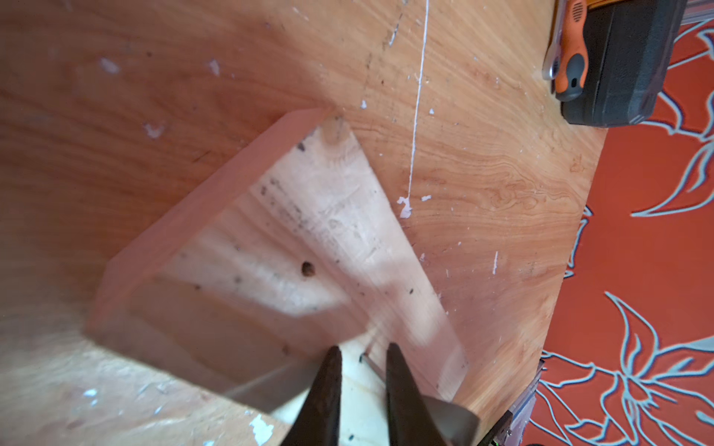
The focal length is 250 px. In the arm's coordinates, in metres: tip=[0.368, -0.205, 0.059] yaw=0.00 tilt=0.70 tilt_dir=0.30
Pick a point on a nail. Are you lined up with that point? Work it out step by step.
Nail: pixel (366, 358)
Where the gripper would land if lowered straight down: (352, 347)
Gap right in the picture ≈ 0.008 m
Gap up in the picture ≈ -0.009 m
Picture right, in the arm's axes = (cos(yaw), sin(yaw)) = (cos(0.00), sin(0.00)) = (1.000, 0.000)
Picture up, in the arm's axes = (-sin(yaw), cos(yaw)) = (0.000, 1.000)
Move = gap right · picture right + gap up · picture up = 0.008 · (1.000, 0.000) + (-0.009) · (0.000, 1.000) = (0.008, -0.009) m
Target = tip + move = (0.368, -0.205) + (0.008, -0.009) = (0.376, -0.214) m
Length of the move = √(0.008² + (-0.009)²) = 0.012 m
Lined up (within 0.02 m)? 0.012 < 0.02, so yes
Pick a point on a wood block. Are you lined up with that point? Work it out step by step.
Wood block: pixel (294, 216)
Where the gripper would land if lowered straight down: (352, 347)
Gap right in the picture ≈ -0.019 m
Gap up in the picture ≈ 0.054 m
Picture right, in the arm's axes = (cos(yaw), sin(yaw)) = (cos(0.00), sin(0.00)) = (1.000, 0.000)
Picture up, in the arm's axes = (-sin(yaw), cos(yaw)) = (0.000, 1.000)
Move = gap right · picture right + gap up · picture up = -0.019 · (1.000, 0.000) + 0.054 · (0.000, 1.000) = (-0.019, 0.054) m
Target = tip + move = (0.368, -0.205) + (-0.019, 0.054) = (0.349, -0.151) m
Length of the move = √((-0.019)² + 0.054²) = 0.057 m
Lined up (within 0.02 m)? 0.057 ≥ 0.02, so no
